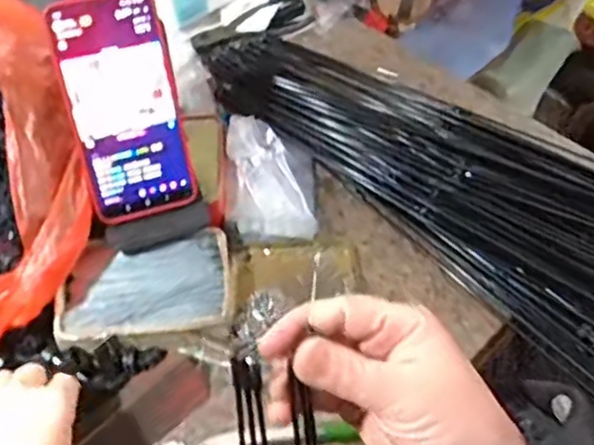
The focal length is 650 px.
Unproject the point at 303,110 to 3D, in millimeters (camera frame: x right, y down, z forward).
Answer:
(5, -108, 617)

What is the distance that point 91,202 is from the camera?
477 mm

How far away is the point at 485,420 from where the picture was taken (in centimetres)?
29.2

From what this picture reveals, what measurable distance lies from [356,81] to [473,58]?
303mm

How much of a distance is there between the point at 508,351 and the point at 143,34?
1.169ft

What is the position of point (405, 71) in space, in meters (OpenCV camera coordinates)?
(0.118, -0.166, 0.705)

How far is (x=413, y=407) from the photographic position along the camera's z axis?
278 mm

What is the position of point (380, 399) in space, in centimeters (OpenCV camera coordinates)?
(3.4, 7.4, 27.7)

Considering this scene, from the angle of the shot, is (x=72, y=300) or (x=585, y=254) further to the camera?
(x=585, y=254)

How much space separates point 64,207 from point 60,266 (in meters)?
0.042

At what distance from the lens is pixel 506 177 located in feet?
1.876

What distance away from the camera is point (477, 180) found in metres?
0.568

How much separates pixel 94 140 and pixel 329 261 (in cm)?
21.6

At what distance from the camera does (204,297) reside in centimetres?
49.9

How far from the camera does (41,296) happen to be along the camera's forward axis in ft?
1.462

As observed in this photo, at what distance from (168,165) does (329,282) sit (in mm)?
163

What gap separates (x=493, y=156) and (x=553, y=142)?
0.256ft

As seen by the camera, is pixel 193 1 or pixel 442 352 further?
pixel 193 1

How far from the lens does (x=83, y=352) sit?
0.465 metres

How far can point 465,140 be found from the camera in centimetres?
59.9

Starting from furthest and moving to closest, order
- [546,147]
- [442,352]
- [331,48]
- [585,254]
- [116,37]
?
1. [331,48]
2. [546,147]
3. [585,254]
4. [116,37]
5. [442,352]

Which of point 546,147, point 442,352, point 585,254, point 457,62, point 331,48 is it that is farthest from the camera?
point 457,62
